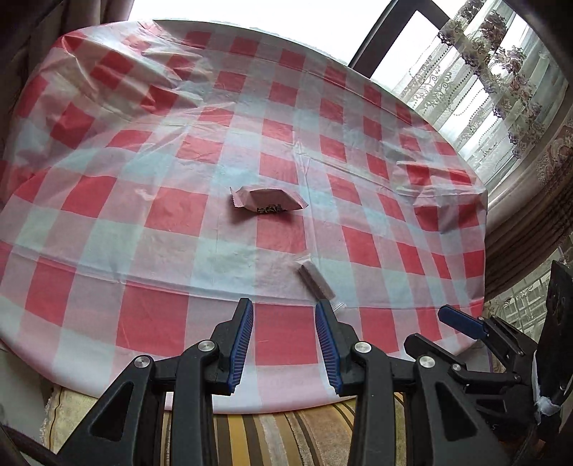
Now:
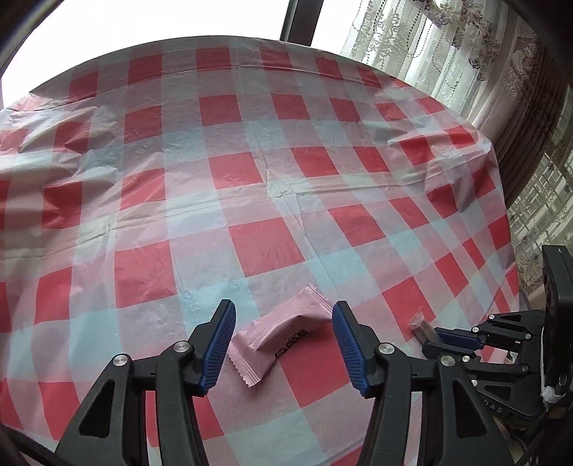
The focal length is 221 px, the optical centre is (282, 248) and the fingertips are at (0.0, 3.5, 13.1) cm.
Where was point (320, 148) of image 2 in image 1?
[341, 143]
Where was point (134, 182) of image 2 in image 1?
[211, 111]
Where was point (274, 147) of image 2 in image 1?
[308, 129]
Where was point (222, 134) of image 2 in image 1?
[278, 109]
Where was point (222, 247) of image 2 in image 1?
[252, 157]
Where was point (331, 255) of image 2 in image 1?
[316, 191]
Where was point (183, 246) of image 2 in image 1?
[230, 149]
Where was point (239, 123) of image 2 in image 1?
[292, 107]
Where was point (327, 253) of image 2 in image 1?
[314, 189]
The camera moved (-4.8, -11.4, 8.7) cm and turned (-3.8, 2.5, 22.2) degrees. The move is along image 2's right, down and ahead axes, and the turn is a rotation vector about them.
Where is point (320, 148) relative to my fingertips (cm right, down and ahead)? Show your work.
Match in image 1: (341, 143)
Lens distortion: too large to triangulate
Depth ≈ 29.7 cm
Right of the camera ≈ 5.5 cm
Down from the camera ≈ -14.5 cm
Offset = (right, down, depth) - fingertips = (5.5, -14.5, 29.7) - (0.0, 3.5, 13.1) = (5.5, -18.0, 16.6) cm
Between the fingers? no
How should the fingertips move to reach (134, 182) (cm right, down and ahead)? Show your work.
Match in image 1: (211, 111)
Lens distortion: too large to triangulate
Depth ≈ 20.7 cm
Right of the camera ≈ -17.3 cm
Down from the camera ≈ -7.6 cm
Offset = (right, down, depth) - fingertips = (-17.3, -7.6, 20.7) - (0.0, 3.5, 13.1) = (-17.3, -11.1, 7.6) cm
Between the fingers? no
